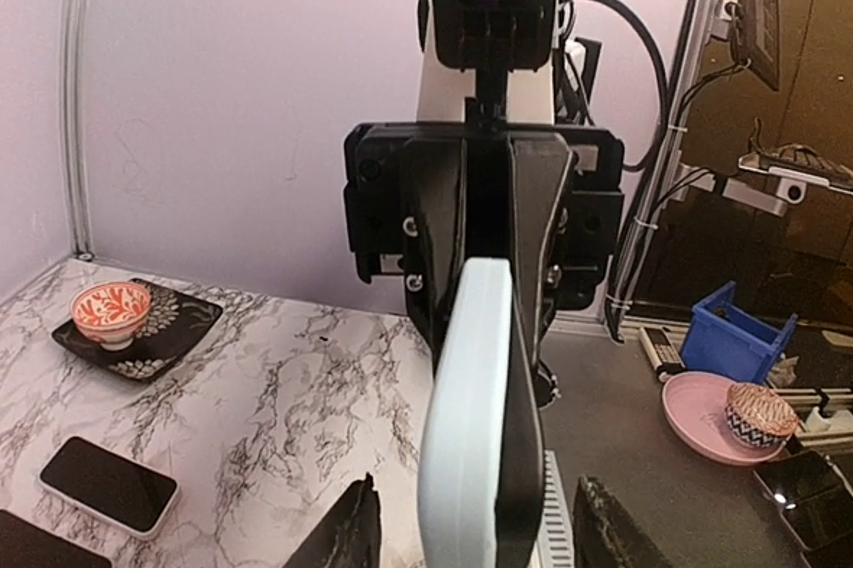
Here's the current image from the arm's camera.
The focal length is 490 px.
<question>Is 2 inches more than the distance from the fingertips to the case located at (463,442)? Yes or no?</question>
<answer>Yes.</answer>
